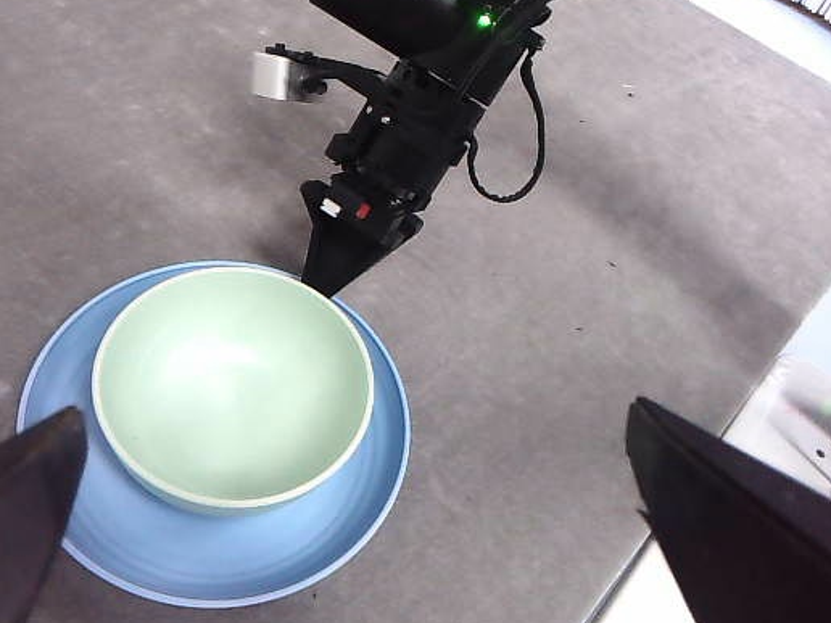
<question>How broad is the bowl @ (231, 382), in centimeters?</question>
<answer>Maybe 13.2 centimeters.</answer>
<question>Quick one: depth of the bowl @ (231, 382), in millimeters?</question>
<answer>Approximately 393 millimeters.</answer>
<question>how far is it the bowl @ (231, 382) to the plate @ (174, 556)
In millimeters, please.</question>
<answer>Just about 95 millimeters.</answer>
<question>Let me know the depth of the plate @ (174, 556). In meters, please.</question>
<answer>Estimated at 0.322 meters.</answer>
